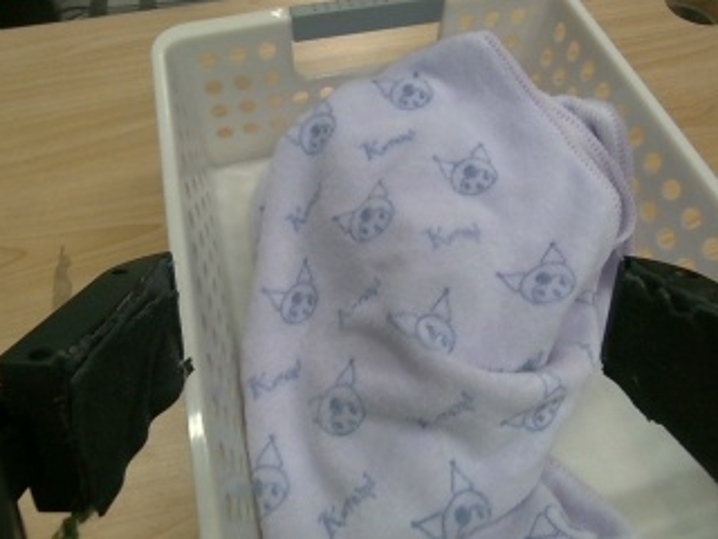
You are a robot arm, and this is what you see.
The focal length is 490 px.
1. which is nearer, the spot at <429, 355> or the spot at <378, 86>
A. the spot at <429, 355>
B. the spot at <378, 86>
A
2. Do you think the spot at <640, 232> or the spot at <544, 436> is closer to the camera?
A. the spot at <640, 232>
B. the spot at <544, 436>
B
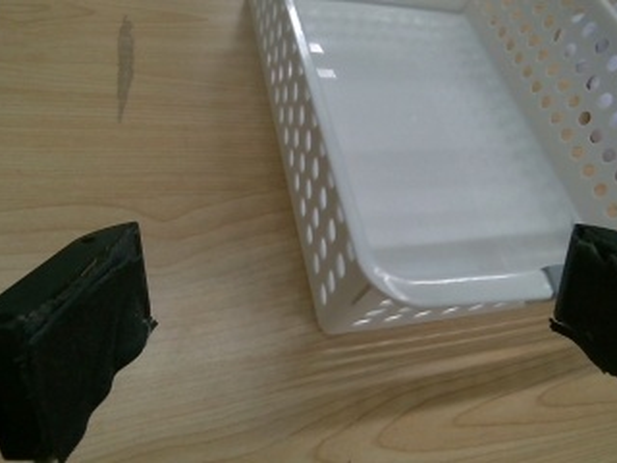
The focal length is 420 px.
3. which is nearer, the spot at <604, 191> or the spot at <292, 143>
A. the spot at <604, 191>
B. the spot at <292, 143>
B
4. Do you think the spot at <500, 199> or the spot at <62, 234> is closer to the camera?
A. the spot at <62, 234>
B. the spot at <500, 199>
A
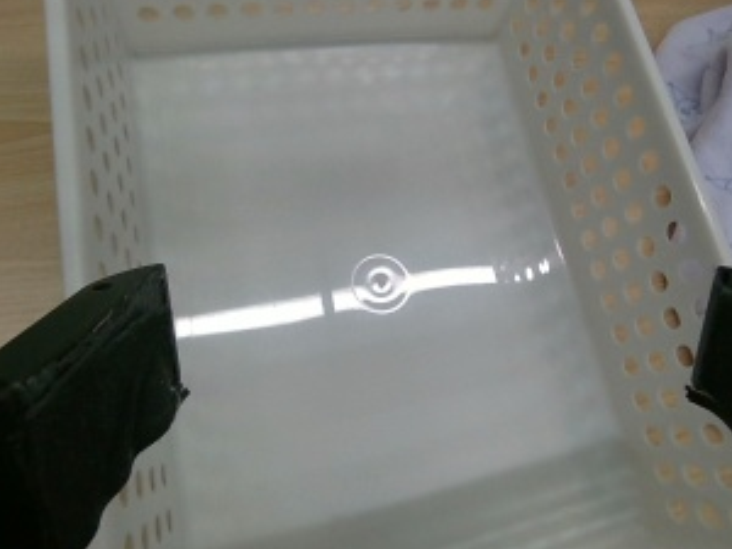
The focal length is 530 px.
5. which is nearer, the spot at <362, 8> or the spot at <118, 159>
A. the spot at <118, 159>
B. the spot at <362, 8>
A
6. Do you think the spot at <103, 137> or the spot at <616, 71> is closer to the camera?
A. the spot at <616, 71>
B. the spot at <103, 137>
B
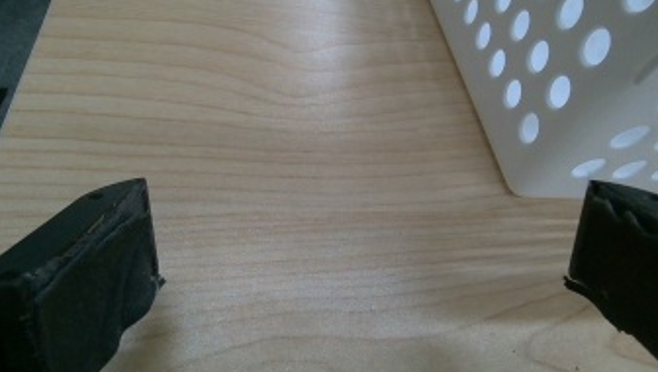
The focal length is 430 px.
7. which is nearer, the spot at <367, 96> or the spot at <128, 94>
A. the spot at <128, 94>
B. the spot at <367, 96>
A
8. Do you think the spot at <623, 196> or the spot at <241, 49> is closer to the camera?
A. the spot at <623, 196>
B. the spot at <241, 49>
A
